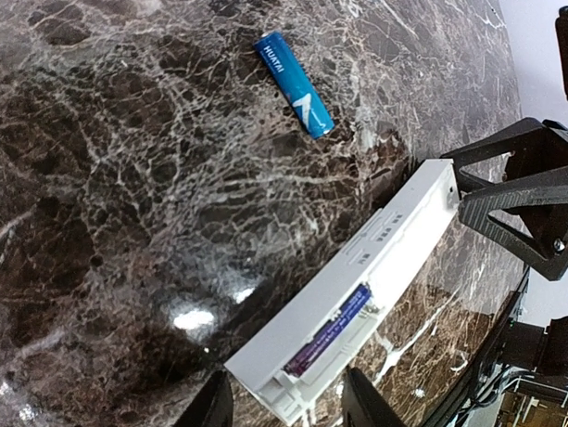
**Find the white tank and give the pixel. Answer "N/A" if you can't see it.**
N/A

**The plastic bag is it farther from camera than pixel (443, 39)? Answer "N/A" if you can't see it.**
N/A

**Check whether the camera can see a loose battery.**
Yes.

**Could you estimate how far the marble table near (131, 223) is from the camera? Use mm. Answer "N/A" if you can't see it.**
Around 85 mm.

